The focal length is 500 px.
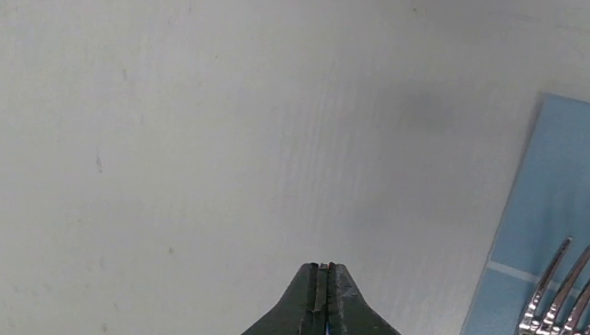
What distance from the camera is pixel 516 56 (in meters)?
0.16

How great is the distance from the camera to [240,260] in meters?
0.22

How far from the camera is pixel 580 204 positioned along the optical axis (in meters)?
0.16

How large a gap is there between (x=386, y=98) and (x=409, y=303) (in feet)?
0.26

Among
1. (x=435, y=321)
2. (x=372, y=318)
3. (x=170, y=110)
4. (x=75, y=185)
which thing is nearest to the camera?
(x=372, y=318)

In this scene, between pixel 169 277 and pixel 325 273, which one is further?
pixel 169 277

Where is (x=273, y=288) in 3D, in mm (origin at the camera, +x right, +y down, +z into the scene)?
(-9, 52, 211)

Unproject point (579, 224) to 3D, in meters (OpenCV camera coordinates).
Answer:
(0.094, 0.019, 0.156)

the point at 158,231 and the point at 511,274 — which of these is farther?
the point at 158,231

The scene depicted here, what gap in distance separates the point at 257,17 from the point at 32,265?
7.12 inches

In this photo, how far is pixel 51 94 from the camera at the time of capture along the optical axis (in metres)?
0.25

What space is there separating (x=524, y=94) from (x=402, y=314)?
92 mm

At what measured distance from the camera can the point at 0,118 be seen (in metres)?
0.27

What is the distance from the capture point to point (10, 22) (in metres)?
0.26

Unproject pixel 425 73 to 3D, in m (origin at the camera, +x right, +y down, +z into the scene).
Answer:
(0.046, -0.033, 0.176)

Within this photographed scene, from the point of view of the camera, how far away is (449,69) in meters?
0.17

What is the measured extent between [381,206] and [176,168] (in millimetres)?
94

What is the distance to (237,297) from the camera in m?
0.22

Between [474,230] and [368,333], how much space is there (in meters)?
0.10

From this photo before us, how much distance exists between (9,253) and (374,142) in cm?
21.3

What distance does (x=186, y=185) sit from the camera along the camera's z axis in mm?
224

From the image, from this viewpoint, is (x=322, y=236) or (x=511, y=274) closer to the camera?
(x=511, y=274)

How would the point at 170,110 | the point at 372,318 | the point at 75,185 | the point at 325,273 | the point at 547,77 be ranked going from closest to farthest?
the point at 372,318 → the point at 325,273 → the point at 547,77 → the point at 170,110 → the point at 75,185
